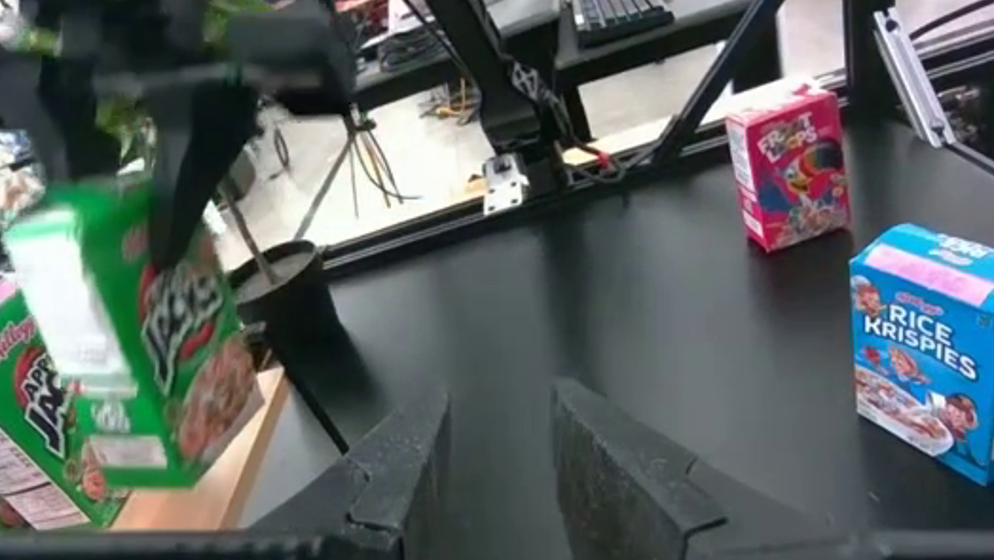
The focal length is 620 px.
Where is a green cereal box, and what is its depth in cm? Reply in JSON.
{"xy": [139, 323], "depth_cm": 24.9}
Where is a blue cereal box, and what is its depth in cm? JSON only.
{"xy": [947, 293], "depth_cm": 27.7}
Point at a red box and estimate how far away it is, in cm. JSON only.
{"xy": [784, 131], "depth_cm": 48.3}
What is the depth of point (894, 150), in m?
0.59
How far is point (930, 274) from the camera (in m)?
0.28
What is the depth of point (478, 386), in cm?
53.3
